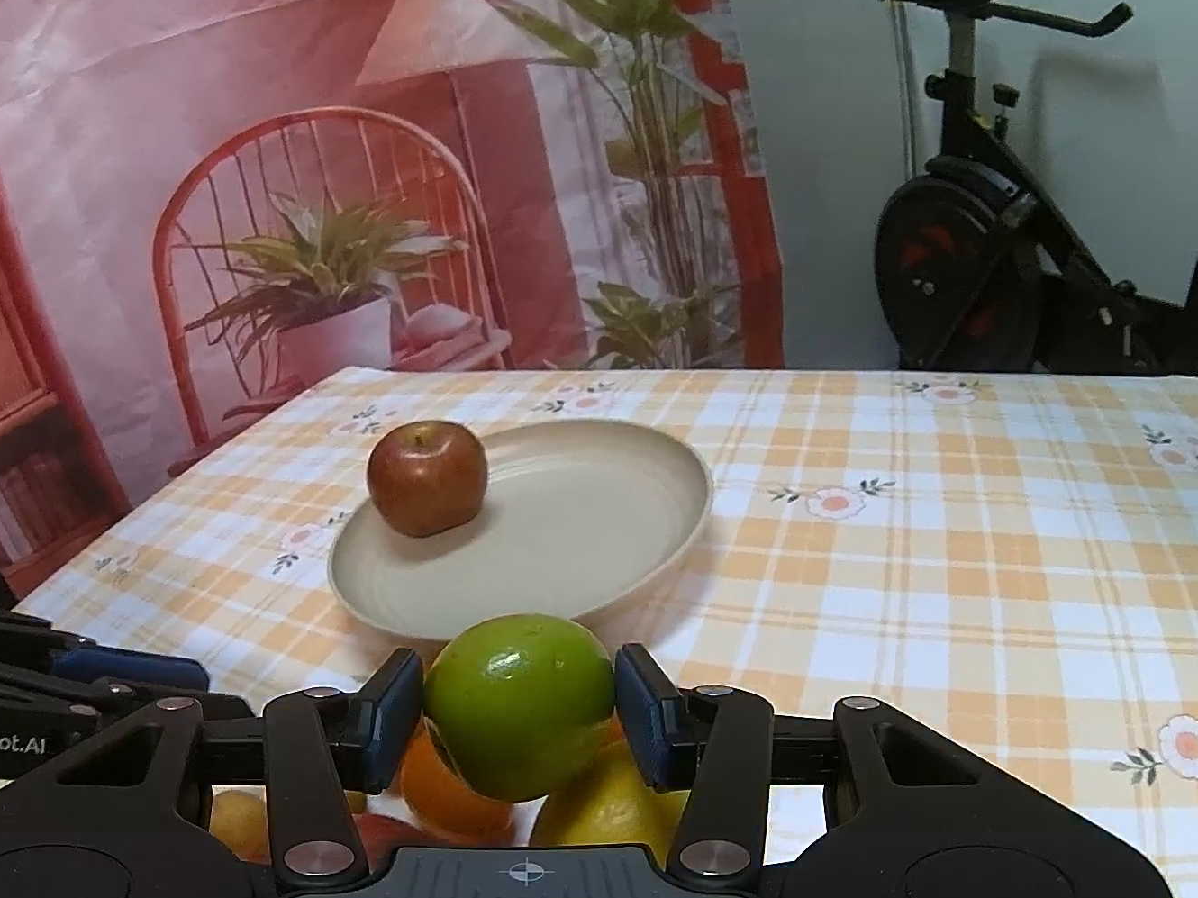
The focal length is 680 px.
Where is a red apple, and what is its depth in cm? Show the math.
Position in the image: (426, 473)
Edges: (368, 492), (487, 462)
Size in the image = √((487 − 368)² + (492 − 462)²) = 123 px
True size ≈ 6.6 cm
Depth = focal length × true size ÷ size in the image = 680 × 6.6 ÷ 123 = 36.5 cm
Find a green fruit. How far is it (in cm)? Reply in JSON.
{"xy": [521, 693], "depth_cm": 12.5}
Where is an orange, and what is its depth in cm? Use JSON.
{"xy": [447, 806], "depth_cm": 19.5}
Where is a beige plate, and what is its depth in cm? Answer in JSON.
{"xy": [592, 505], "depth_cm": 36.2}
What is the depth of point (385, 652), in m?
0.304
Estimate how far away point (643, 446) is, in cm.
37.5
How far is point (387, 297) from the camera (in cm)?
78.1
